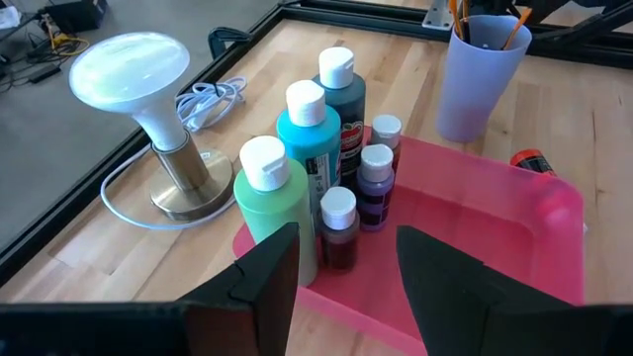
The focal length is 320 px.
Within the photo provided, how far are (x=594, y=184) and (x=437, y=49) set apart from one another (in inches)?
12.43

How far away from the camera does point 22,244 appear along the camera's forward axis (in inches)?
13.11

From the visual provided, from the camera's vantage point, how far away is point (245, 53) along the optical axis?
0.575 meters

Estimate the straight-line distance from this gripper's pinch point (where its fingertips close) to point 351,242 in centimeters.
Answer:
16.2

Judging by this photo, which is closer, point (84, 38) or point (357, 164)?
point (357, 164)

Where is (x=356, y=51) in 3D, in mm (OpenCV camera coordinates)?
(65, -225, 558)

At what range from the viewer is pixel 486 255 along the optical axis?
311 mm

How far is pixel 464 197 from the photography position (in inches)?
13.62

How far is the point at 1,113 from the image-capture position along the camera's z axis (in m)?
1.969

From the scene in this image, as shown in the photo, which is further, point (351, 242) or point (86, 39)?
point (86, 39)

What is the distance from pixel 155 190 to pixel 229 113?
16.3 centimetres

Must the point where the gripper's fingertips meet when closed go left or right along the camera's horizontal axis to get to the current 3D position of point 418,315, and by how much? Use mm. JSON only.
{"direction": "right", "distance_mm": 18}

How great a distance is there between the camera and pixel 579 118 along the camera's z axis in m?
0.422

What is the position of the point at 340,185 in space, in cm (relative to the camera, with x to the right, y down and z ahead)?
(2.1, 0.4, 31.8)

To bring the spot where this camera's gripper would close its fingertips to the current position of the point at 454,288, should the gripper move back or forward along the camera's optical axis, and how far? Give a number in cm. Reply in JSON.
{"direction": "back", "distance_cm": 4.1}

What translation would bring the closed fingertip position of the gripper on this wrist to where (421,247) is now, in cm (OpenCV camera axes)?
(1.7, -0.1, -2.3)

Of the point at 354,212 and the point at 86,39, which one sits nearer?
the point at 354,212

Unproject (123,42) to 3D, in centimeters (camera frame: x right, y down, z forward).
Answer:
(-16.7, -11.8, 27.0)

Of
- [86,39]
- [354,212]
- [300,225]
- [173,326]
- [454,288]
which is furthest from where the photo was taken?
[86,39]

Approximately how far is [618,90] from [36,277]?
763 mm

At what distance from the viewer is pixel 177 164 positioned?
1.087 ft

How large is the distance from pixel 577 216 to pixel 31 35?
3650mm

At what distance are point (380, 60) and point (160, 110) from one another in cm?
38.0

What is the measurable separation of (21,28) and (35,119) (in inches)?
54.04

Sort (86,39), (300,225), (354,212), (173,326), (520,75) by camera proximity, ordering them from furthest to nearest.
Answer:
(86,39), (520,75), (354,212), (300,225), (173,326)

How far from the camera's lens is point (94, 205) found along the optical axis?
0.380 meters

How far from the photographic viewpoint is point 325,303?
0.796 ft
